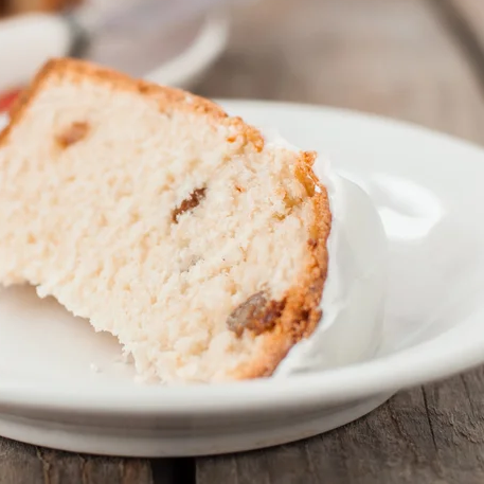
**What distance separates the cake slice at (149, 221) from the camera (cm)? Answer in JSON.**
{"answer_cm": 43.9}

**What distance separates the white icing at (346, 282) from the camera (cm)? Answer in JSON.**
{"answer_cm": 39.8}

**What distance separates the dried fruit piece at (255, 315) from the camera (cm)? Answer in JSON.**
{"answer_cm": 40.0}

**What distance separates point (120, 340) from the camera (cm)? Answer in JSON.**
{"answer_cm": 42.9}

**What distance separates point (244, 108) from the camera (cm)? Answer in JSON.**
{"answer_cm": 55.3}

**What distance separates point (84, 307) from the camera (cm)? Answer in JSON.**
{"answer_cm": 44.3}

